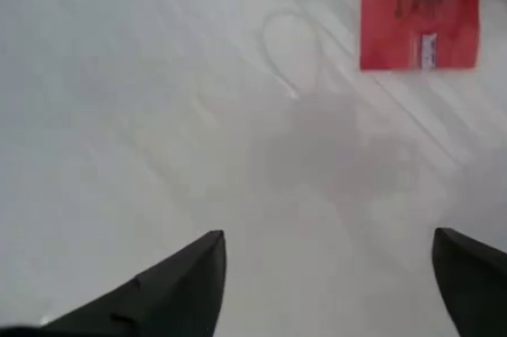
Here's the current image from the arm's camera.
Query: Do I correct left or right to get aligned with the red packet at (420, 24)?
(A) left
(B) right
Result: B
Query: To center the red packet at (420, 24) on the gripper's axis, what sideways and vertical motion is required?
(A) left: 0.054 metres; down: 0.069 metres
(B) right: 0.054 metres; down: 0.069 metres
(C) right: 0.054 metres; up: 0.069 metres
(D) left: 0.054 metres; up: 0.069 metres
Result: C
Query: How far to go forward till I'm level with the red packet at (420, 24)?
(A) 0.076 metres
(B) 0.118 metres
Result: B
